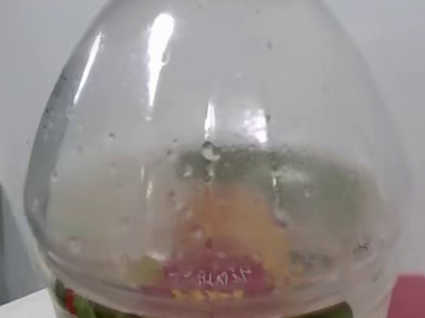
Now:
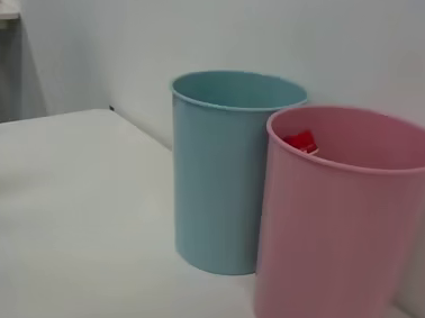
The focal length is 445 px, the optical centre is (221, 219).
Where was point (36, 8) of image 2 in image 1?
[14, 174]
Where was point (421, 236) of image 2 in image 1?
out of view
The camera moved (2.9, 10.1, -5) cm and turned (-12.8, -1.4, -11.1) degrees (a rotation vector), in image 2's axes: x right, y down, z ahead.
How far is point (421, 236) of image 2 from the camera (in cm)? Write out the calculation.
Same point in image 1: out of view, so can't triangulate
Depth by eye ~ 49.8 cm
